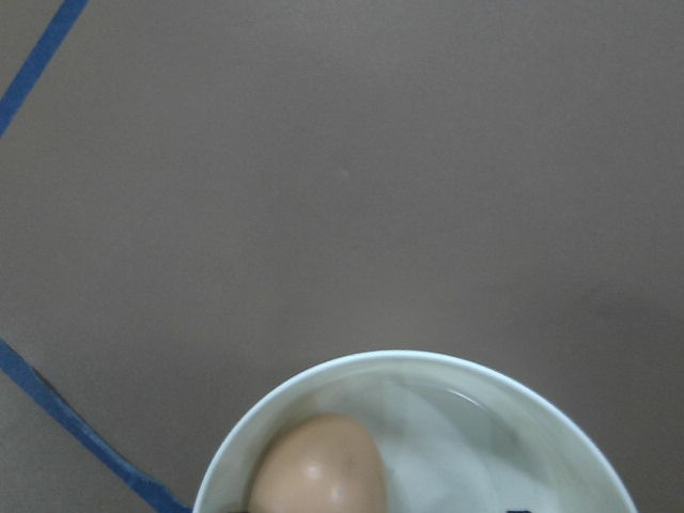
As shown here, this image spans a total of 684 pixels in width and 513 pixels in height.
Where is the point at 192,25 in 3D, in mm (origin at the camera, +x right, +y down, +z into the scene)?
(-60, -94, 199)

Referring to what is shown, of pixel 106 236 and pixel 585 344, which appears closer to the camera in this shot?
pixel 585 344

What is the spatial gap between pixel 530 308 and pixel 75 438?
181 mm

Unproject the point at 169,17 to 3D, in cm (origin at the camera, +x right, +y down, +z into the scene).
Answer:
(-7.0, -9.8, 20.0)

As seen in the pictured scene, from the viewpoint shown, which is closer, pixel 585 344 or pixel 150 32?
pixel 585 344

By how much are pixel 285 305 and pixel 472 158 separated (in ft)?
0.284

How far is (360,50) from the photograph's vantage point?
18.7 centimetres

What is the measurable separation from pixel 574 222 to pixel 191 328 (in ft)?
0.475

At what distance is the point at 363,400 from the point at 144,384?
8.6 cm

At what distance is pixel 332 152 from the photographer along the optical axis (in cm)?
18.6

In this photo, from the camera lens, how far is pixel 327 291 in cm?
18.4

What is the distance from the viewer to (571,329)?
0.170 m

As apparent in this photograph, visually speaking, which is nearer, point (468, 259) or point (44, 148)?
point (468, 259)

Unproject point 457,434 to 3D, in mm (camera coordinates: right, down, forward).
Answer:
(40, 60, 171)

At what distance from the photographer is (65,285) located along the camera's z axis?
0.201 metres

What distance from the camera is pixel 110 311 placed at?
0.646 feet

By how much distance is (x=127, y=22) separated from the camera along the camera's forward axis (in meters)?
0.203

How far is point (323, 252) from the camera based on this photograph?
18.5 cm

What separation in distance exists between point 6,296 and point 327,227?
0.137 metres

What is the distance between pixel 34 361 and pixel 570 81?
9.12 inches

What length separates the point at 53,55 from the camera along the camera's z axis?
20.8cm
